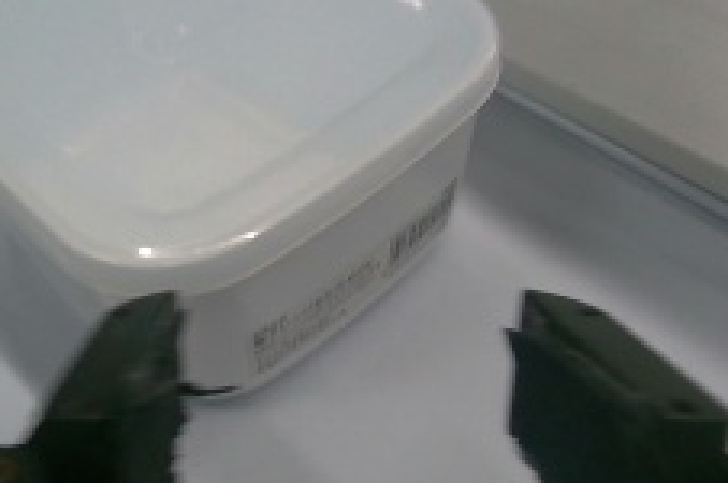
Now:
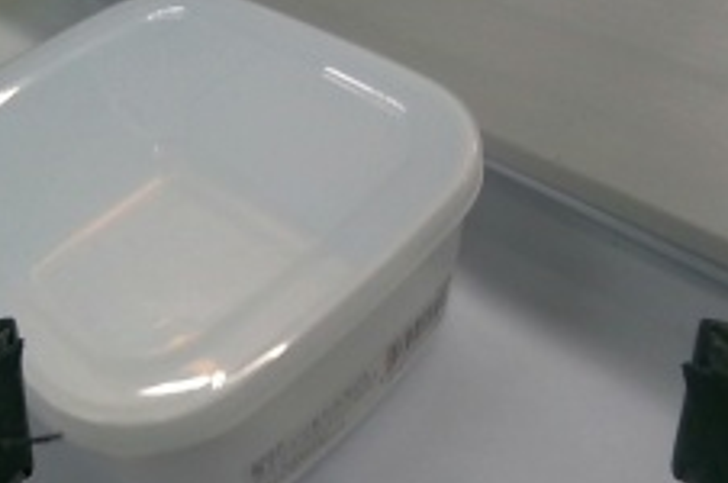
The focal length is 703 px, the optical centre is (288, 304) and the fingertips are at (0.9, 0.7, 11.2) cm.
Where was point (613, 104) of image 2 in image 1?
[631, 39]
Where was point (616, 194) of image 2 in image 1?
[626, 123]
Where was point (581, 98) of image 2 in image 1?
[599, 30]
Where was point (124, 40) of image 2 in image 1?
out of view
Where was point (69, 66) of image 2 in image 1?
out of view
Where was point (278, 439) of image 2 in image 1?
[281, 312]
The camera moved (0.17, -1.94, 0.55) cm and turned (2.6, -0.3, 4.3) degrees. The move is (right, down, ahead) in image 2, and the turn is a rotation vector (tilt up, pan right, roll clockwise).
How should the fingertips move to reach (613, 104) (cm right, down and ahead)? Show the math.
Match in image 1: (631, 39)
Lens distortion: small
Corrected for the turn = (631, 39) rotated by (-2.6, 0.3, -4.3) degrees = (610, 50)
Disparity in y = 50 - 104 = -54 px
Pixels from centre = 50 - 304 = -254 px
Depth = (focal length × move down - pixels from centre × move ahead) / disparity = (703 × (-1.94) - (-254) × 0.55) / (-54) = (-1363.82 - (-139.7)) / (-54) = -1224.12 / (-54) = 22.7 cm
Right of the camera = (x - centre x) × depth / focal length = (613 - 288) × 22.7 / 703 = 10.5 cm
Down from the camera = (y - centre y) × depth / focal length = (104 - 304) × 22.7 / 703 = -6.5 cm
Offset = (right, down, depth) - fingertips = (10.5, -6.5, 22.7) - (0.9, 0.7, 11.2) = (9.6, -7.2, 11.5) cm
Would the fingertips close on that exact spot? no
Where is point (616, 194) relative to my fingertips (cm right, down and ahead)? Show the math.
Match in image 1: (626, 123)
Lens distortion: small
Corrected for the turn = (626, 123) rotated by (-2.6, 0.3, -4.3) degrees = (613, 132)
Disparity in y = 132 - 194 = -62 px
Pixels from centre = 132 - 304 = -172 px
Depth = (focal length × move down - pixels from centre × move ahead) / disparity = (703 × (-1.94) - (-172) × 0.55) / (-62) = (-1363.82 - (-94.6)) / (-62) = -1269.22 / (-62) = 20.5 cm
Right of the camera = (x - centre x) × depth / focal length = (616 - 288) × 20.5 / 703 = 9.6 cm
Down from the camera = (y - centre y) × depth / focal length = (194 - 304) × 20.5 / 703 = -3.2 cm
Offset = (right, down, depth) - fingertips = (9.6, -3.2, 20.5) - (0.9, 0.7, 11.2) = (8.7, -3.9, 9.3) cm
Would the fingertips close on that exact spot? no
